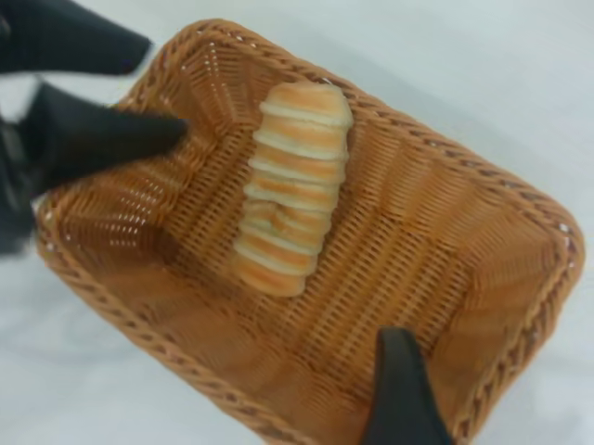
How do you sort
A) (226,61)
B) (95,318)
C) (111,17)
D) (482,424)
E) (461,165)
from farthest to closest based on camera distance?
(111,17) → (95,318) → (226,61) → (461,165) → (482,424)

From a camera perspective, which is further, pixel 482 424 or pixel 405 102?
pixel 405 102

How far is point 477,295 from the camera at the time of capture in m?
0.39

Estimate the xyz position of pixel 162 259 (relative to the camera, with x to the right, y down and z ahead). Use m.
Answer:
(-0.098, 0.024, 0.426)

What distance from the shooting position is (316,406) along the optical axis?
1.195 feet

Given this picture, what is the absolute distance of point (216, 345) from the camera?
36.3cm

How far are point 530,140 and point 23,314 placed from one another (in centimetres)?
40.6

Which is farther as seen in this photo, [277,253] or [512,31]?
[512,31]

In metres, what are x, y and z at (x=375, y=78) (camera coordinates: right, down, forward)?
(0.065, -0.117, 0.446)

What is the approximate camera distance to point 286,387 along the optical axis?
1.188 feet

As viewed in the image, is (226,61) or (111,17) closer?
(226,61)

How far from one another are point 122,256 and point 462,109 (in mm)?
274

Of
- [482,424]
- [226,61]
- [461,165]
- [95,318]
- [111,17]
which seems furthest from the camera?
[111,17]

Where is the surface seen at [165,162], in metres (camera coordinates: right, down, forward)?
(-0.092, -0.047, 0.412)

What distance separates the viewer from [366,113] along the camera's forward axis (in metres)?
0.36

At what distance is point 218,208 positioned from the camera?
0.43 metres

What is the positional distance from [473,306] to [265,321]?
14.5 centimetres

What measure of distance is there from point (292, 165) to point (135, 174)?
0.386ft

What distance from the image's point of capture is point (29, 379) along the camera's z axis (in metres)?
0.43

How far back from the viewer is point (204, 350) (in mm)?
349

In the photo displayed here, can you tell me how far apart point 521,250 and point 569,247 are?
0.122 feet

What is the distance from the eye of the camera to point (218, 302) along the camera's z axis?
40.9 centimetres

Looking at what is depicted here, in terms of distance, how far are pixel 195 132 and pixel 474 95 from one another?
213 millimetres
